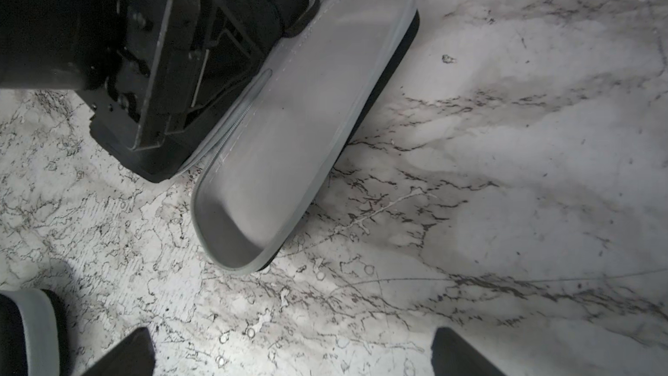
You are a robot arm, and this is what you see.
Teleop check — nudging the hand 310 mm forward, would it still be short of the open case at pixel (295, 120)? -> No.
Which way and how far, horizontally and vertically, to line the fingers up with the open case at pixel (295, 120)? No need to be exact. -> Left: 1 mm / up: 33 mm.
